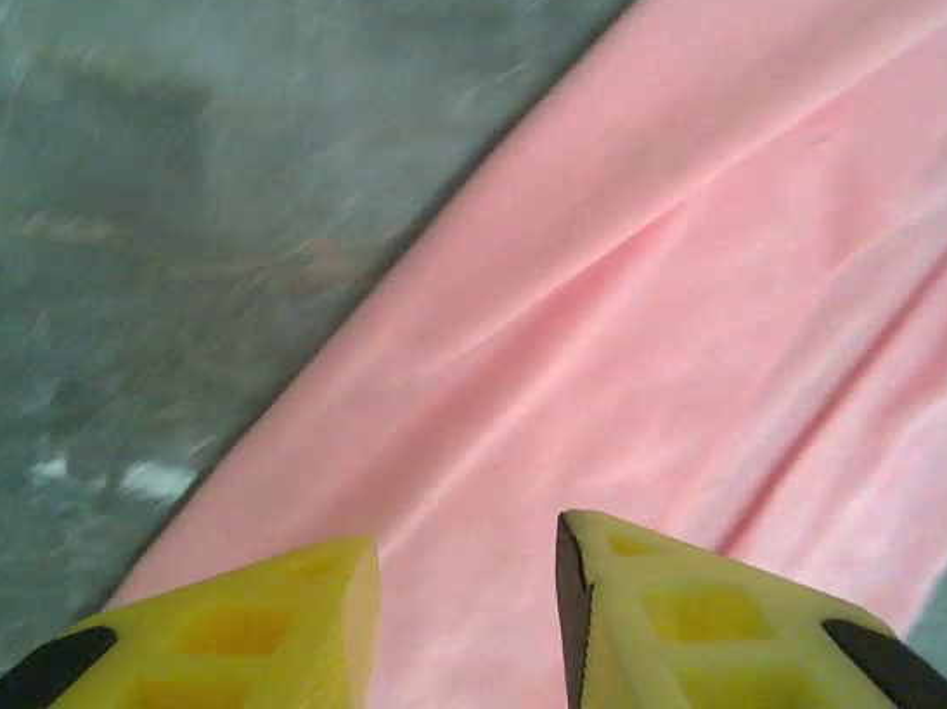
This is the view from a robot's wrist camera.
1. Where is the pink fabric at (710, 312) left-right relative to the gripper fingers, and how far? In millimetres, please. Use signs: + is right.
61
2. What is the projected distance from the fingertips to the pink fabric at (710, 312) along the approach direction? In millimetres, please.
83
